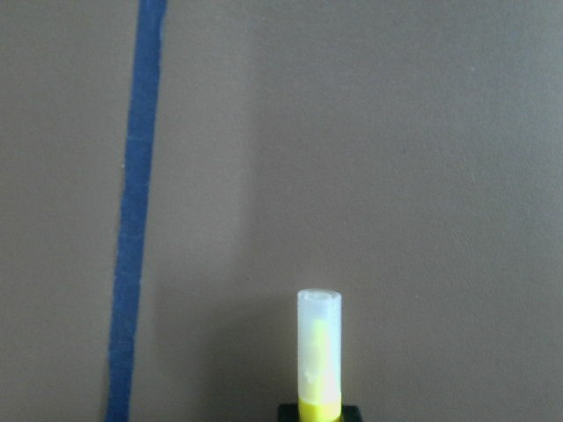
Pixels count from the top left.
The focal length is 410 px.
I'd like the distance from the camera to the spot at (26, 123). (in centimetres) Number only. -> 14.9
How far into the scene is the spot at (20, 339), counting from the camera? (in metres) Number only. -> 0.154
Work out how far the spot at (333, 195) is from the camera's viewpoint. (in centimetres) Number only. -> 15.0
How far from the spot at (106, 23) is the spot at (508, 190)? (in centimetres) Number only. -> 15.8
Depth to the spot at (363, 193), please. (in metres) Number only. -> 0.150
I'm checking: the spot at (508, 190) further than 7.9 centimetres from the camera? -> Yes.
